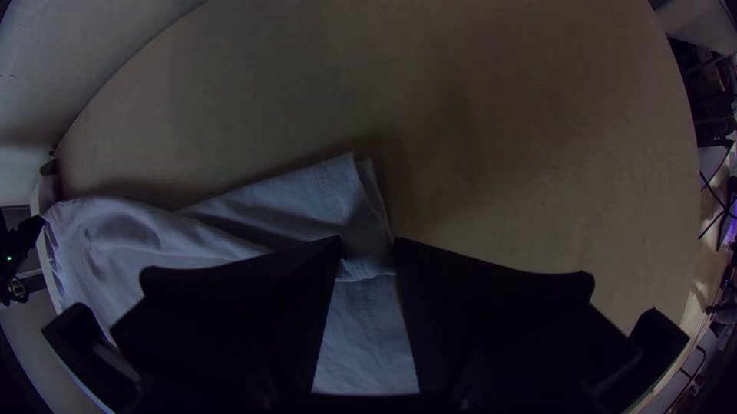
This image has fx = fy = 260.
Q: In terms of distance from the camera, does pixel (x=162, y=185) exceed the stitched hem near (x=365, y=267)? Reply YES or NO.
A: YES
